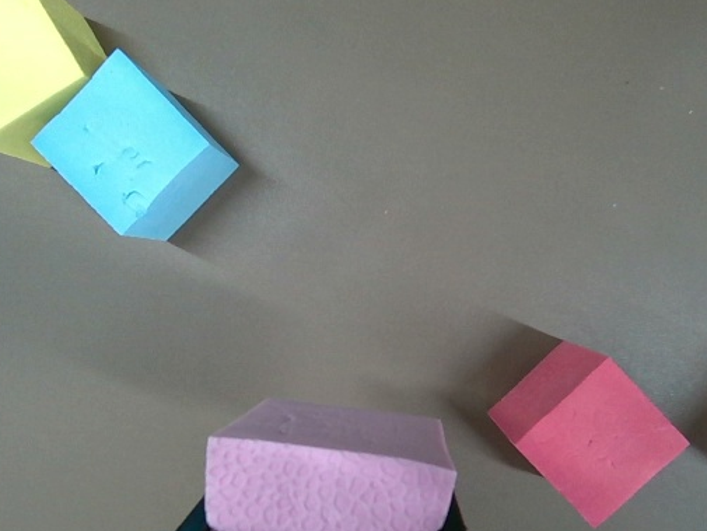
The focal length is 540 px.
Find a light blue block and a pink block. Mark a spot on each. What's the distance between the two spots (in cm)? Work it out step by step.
Light blue block: at (125, 142), depth: about 24.9 cm
Pink block: at (578, 419), depth: about 25.7 cm
Offset in the image plane: about 24.9 cm
Depth offset = 25.7 - 24.9 = 0.8 cm
Total distance = sqrt(offset in the image plane^2 + depth offset^2) = sqrt(24.9^2 + 0.8^2) = 24.9 cm
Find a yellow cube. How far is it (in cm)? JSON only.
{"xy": [3, 46], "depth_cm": 24.5}
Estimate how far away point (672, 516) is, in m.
0.324
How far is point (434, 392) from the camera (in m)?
0.319
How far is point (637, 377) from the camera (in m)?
0.315
